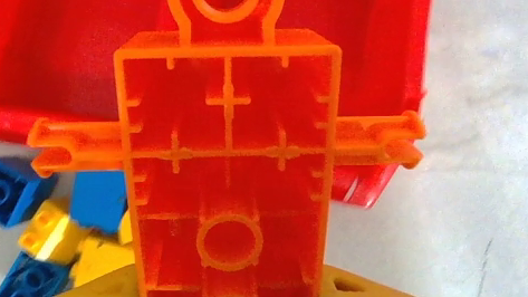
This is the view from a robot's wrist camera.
If this photo were mirrored left to right, would the yellow lego @ (51, 239) end up on the left half?

No.

In the camera image, is it false that the blue lego @ (7, 191) isn't on the blue brick @ (98, 206)'s left?

Yes.

If this photo were flipped left-to-right, would the blue lego @ (7, 191) be to the left or right of the blue brick @ (98, 206)?

Right.

